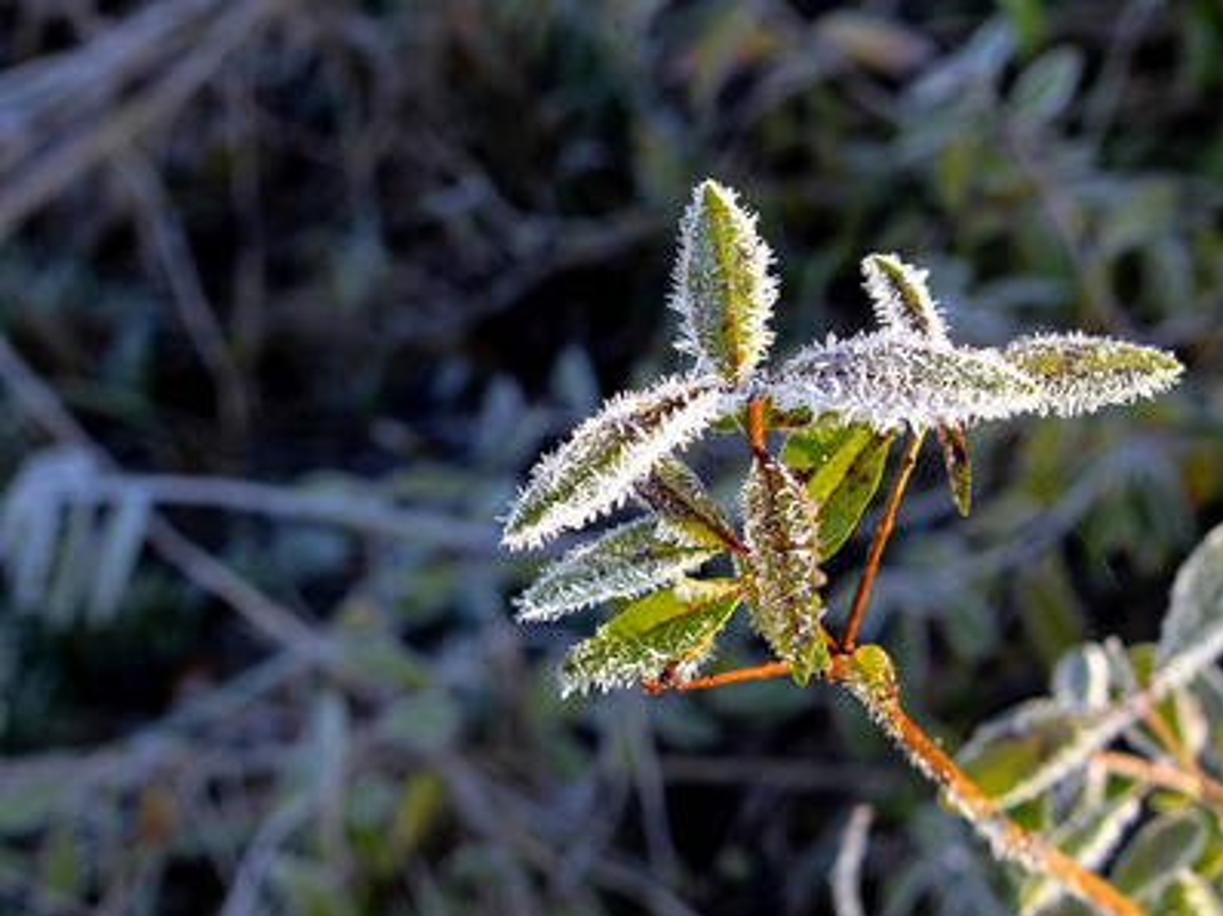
Depth estimate for the plant stem seen at column 880, row 539, please.
Options: 555 millimeters | 280 millimeters
280 millimeters
From where this photo was taken, how far away is pixel column 702, row 265?
Options: 128 millimeters | 276 millimeters
276 millimeters
Give me the range from the camera to pixel column 732, row 358.
Options: 512 millimeters | 269 millimeters
269 millimeters
Distance, pixel column 865, row 462 to the plant stem seen at column 880, row 539? Answer in mm.
10 millimeters.
